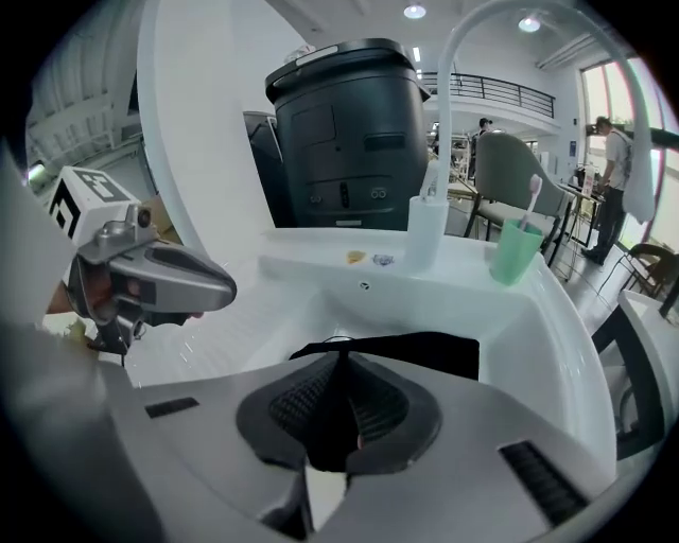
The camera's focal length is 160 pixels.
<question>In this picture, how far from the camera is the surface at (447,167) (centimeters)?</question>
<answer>roughly 16.0 centimeters</answer>
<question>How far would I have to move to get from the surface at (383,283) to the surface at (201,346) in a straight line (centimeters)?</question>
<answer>roughly 33.8 centimeters</answer>
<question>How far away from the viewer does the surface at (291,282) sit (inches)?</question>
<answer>roughly 14.5 inches</answer>
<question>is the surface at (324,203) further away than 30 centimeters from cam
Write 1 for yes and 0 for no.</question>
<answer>1</answer>
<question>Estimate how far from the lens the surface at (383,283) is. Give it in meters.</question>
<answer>roughly 0.273 meters</answer>
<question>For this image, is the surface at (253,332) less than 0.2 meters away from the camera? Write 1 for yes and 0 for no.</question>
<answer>0</answer>
